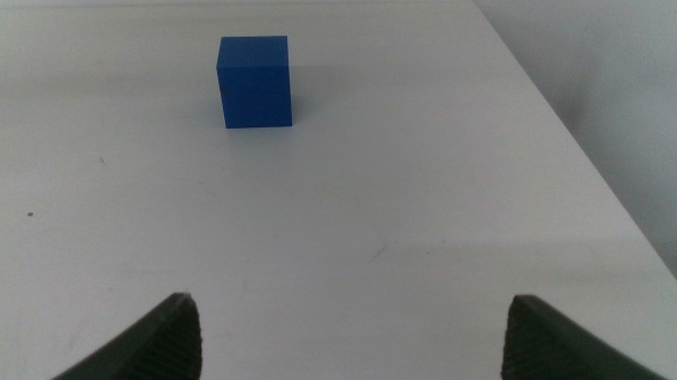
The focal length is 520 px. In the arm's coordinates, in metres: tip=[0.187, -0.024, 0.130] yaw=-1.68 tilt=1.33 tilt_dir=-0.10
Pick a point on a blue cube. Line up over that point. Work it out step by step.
Blue cube: at (252, 56)
Going straight down, the gripper lands: below the picture
Offset right in the picture ≈ -0.063 m
Offset up in the picture ≈ 0.287 m
Picture right, in the arm's axes = (cos(yaw), sin(yaw)) = (cos(-1.68), sin(-1.68)) = (-0.109, -0.994)
Picture up, in the arm's axes = (-sin(yaw), cos(yaw)) = (0.994, -0.109)
Move = offset right · picture right + offset up · picture up = -0.063 · (-0.109, -0.994) + 0.287 · (0.994, -0.109) = (0.292, 0.031) m
Target = tip + move = (0.187, -0.024) + (0.292, 0.031) = (0.479, 0.007) m
Length of the move = √(0.292² + 0.031²) = 0.294 m
Lined up before the move (within 0.02 m)? 0.294 ≥ 0.02, so no
